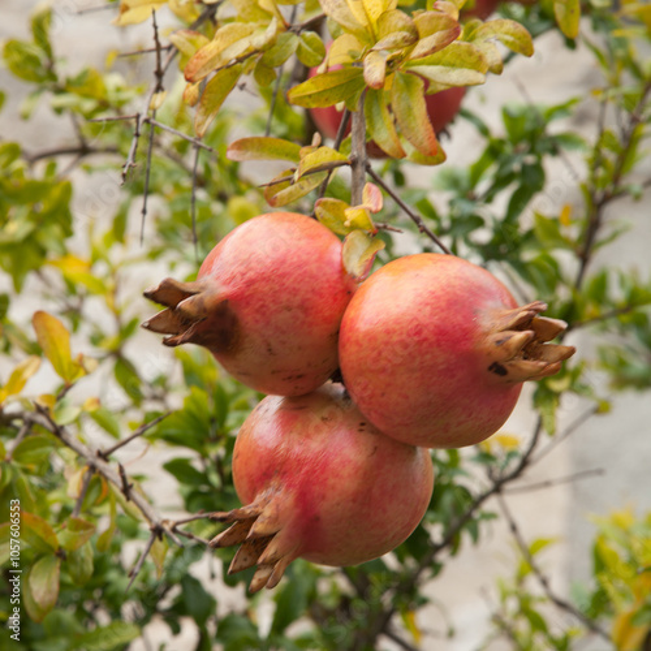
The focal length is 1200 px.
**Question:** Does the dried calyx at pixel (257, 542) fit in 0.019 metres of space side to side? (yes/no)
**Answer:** no

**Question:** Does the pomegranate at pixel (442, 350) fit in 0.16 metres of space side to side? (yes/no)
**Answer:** yes

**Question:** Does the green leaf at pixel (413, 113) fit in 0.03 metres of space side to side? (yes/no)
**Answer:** yes

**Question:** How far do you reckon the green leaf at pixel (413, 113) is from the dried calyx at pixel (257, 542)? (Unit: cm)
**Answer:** ~19.8 centimetres

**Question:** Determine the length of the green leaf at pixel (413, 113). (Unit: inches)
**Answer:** ~1.5 inches

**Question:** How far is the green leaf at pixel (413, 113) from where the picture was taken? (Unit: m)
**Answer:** ~0.528 metres

